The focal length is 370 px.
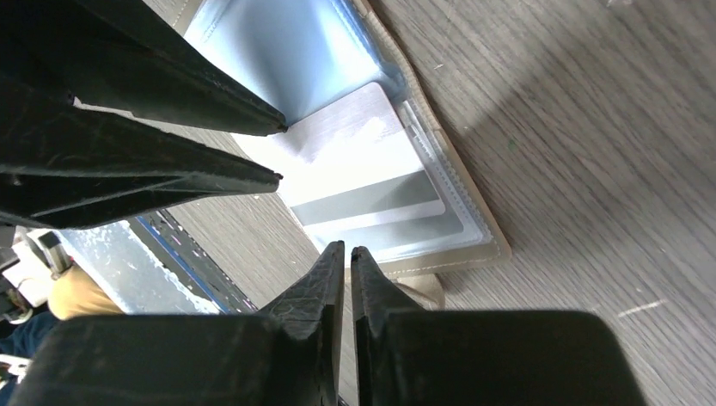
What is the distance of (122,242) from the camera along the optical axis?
0.44 metres

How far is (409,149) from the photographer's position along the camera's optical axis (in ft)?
0.44

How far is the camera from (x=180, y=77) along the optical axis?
0.12 metres

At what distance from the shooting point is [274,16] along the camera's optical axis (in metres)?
0.14

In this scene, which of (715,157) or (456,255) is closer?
(715,157)

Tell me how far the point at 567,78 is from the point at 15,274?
1180mm

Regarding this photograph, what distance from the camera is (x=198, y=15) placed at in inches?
6.33

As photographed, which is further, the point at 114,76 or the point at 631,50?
the point at 114,76

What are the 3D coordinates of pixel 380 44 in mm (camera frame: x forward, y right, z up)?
(123, 7, 52)

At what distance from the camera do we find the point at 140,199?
0.14 meters

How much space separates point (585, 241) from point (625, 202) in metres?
0.02

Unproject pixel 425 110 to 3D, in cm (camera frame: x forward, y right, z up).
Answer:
(12.6, 2.3, 3.1)

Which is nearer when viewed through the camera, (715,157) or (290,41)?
(715,157)

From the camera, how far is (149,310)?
0.58m

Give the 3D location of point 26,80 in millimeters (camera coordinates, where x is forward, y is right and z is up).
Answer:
(107, -97, 36)

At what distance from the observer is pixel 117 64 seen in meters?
0.11

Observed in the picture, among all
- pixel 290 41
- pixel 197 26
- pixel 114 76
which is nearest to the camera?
pixel 114 76

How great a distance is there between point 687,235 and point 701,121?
34 mm

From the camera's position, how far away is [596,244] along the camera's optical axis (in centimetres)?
12.2

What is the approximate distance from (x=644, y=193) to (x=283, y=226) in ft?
0.58

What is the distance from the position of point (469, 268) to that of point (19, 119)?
0.15 m

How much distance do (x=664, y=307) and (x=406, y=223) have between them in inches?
3.59

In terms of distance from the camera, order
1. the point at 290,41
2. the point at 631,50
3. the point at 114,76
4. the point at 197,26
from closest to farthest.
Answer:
the point at 631,50, the point at 114,76, the point at 290,41, the point at 197,26
